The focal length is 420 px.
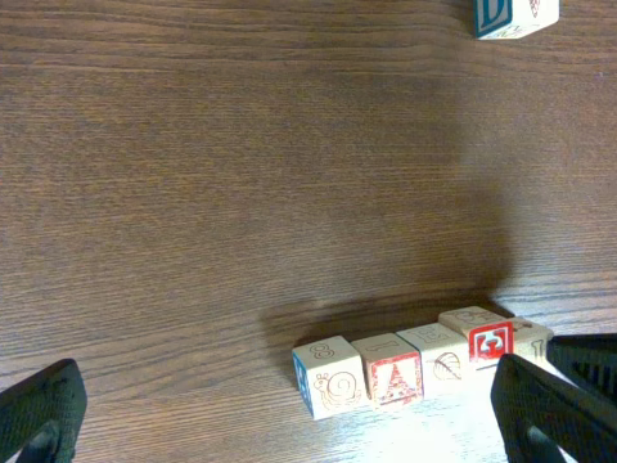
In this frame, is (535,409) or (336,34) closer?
(535,409)

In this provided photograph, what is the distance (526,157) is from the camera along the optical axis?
27.5 cm

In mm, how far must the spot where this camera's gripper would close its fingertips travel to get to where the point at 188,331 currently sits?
145

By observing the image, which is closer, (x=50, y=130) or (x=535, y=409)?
(x=535, y=409)

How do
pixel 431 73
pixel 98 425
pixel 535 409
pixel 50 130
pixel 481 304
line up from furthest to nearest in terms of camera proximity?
pixel 481 304, pixel 431 73, pixel 98 425, pixel 50 130, pixel 535 409

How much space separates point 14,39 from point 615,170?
370mm

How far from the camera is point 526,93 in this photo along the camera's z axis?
0.884ft

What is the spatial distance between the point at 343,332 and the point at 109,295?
0.133 m

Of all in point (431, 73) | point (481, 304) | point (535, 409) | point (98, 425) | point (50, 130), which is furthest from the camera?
point (481, 304)

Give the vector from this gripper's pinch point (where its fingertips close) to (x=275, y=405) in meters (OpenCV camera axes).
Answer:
(-0.015, 0.069, 0.149)

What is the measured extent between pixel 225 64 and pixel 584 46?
0.235 m

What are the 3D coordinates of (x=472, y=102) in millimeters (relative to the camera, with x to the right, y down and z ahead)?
(100, -79, 259)

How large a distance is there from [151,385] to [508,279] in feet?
0.759

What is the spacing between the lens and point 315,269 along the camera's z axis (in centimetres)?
24.2

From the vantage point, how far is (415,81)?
0.247m

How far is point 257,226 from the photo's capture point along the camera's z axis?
230mm

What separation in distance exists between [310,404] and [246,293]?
68mm

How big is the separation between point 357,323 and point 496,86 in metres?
0.170

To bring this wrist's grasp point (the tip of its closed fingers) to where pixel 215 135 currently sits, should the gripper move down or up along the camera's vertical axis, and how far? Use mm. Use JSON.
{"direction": "up", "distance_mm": 84}

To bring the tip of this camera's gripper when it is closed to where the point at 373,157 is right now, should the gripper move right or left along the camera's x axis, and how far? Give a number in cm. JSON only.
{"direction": "right", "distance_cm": 4.2}

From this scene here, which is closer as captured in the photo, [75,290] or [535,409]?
[535,409]

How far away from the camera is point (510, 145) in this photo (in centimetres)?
27.1

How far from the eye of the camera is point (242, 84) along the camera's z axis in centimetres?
21.9

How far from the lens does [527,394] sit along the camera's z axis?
8.4cm

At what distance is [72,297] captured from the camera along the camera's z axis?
206 mm

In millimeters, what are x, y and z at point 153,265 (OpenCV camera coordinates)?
(-82, 18, 216)

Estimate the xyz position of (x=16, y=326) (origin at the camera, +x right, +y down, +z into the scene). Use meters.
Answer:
(-0.146, 0.047, 0.200)
